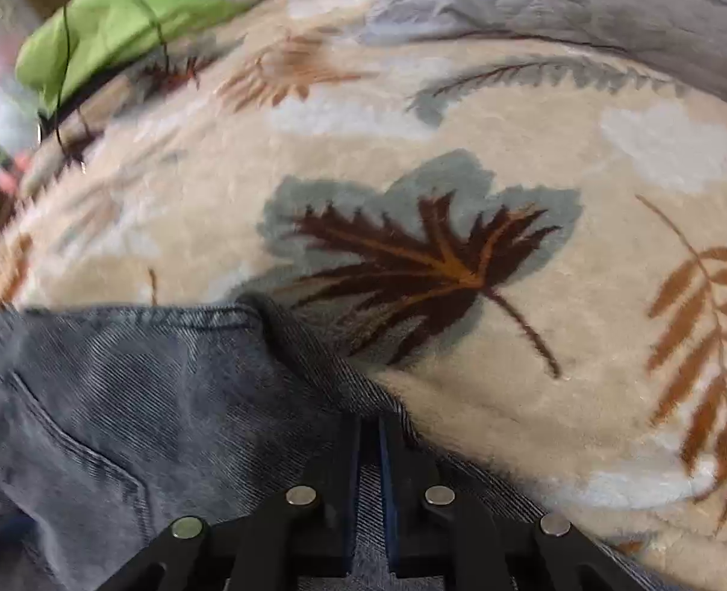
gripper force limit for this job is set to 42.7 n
Q: Estimate depth: the spot at pixel x=585, y=281. [cm] Digits only.
A: 13.2
Q: As seen in the photo, which lies farther from the camera: the leaf-print blanket at x=482, y=142 or the spot at pixel x=585, y=312?
A: leaf-print blanket at x=482, y=142
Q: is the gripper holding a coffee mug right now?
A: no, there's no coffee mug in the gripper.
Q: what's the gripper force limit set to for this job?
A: 42.7 n
Q: The spot at pixel x=408, y=552 — depth? [cm] Digits only.
A: 6.0
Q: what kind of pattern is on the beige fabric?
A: it has a print of leaves in brown, rust and grey-green.
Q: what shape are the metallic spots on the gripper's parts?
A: small and round
